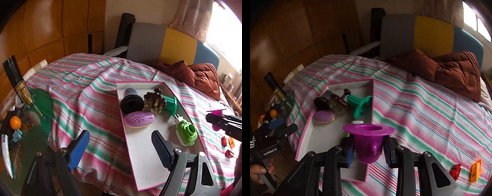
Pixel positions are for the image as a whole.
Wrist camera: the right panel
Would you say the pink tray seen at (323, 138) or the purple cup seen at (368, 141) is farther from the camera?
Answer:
pink tray
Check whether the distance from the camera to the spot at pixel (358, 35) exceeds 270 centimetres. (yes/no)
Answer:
No
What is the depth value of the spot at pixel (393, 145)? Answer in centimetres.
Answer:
8.2
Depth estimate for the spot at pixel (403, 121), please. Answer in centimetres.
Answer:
21.8
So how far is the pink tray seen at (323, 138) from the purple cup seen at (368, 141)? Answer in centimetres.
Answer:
19.3
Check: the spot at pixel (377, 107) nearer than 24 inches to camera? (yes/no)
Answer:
Yes
